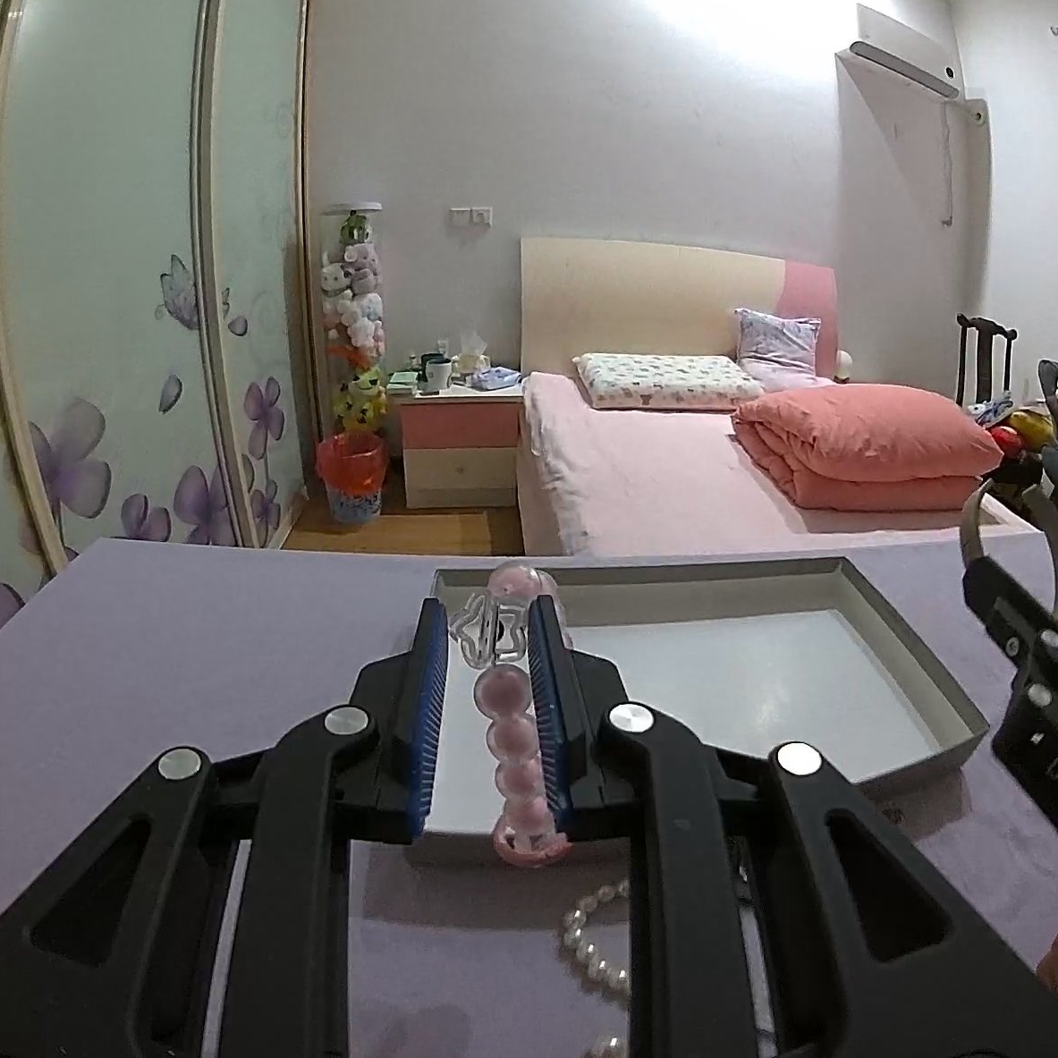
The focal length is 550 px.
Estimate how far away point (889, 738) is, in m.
0.24
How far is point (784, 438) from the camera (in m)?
1.28
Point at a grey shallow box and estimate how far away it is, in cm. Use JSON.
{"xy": [765, 655], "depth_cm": 32.3}
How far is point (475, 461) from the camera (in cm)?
204.8
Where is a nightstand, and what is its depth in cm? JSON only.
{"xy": [461, 434], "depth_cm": 200.9}
